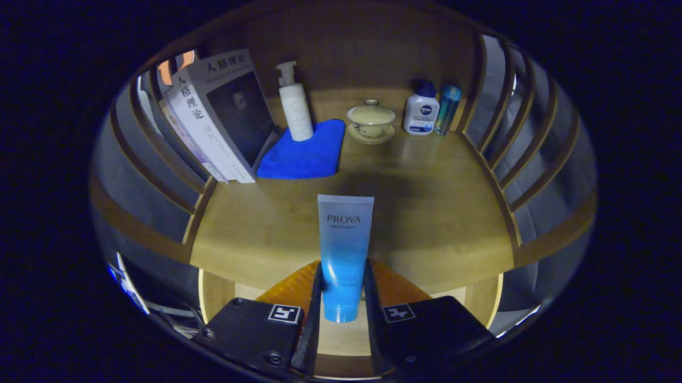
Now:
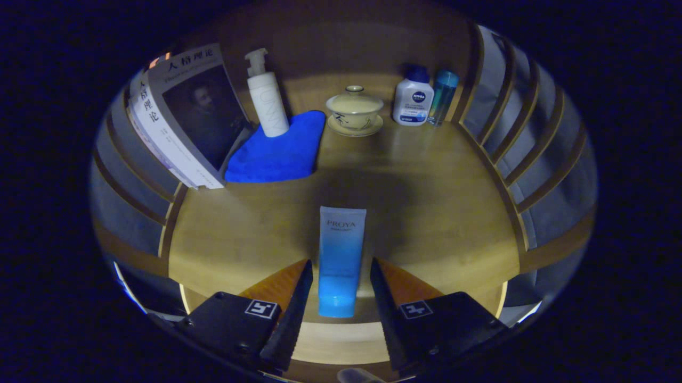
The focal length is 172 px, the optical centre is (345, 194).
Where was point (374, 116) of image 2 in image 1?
[387, 127]
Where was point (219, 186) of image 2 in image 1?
[251, 181]
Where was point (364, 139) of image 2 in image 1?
[378, 146]
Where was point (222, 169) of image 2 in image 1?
[255, 166]
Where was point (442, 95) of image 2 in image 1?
[447, 108]
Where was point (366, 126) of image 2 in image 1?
[380, 135]
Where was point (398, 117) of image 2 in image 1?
[408, 127]
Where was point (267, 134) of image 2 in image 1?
[295, 138]
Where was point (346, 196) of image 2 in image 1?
[363, 192]
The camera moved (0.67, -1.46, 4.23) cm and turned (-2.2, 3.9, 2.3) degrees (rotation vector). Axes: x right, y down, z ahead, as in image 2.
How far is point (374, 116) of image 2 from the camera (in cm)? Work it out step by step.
Match in image 1: (387, 127)
Lens distortion: too large to triangulate
Depth ≈ 21.6 cm
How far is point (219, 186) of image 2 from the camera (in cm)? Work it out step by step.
Match in image 1: (251, 181)
Lens distortion: too large to triangulate
Depth ≈ 20.4 cm
